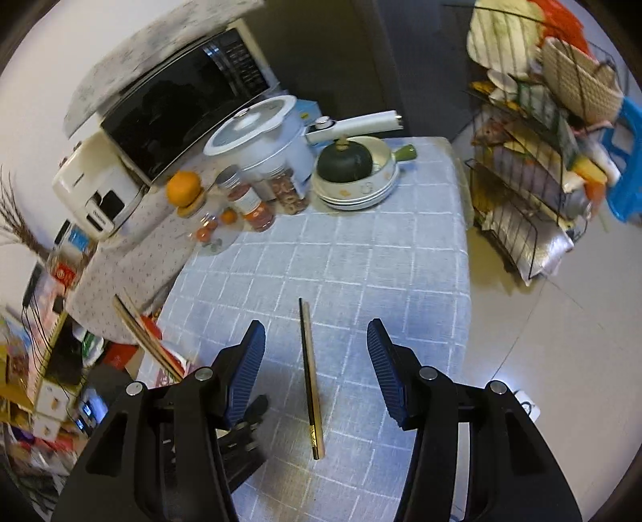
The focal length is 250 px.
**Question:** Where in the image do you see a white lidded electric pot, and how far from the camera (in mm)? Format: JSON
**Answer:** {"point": [260, 136], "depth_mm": 412}

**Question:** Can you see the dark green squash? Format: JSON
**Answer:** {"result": true}

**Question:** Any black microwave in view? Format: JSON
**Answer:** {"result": true}

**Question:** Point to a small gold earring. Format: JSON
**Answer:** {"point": null}

